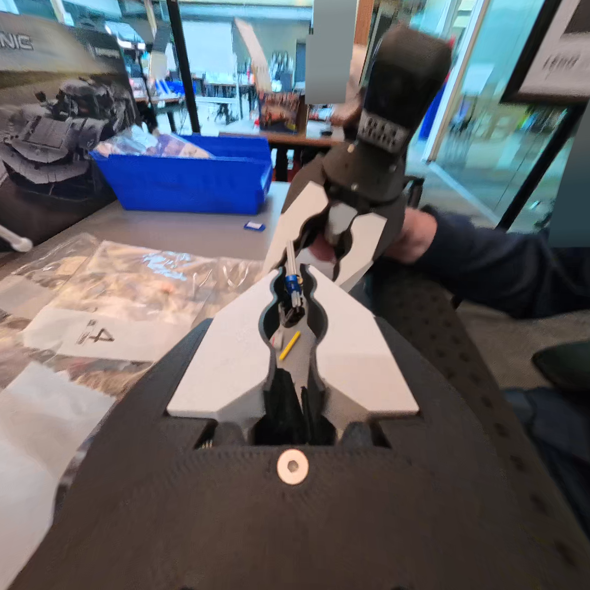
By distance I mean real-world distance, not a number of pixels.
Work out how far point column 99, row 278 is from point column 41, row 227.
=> 250 mm
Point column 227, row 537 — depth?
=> 41 mm
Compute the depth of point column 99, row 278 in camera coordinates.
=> 262 mm
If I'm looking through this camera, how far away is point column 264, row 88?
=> 1781 mm
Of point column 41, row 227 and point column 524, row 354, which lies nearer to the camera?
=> Point column 41, row 227
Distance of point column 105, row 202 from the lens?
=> 507 mm
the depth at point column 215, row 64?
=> 4313 mm
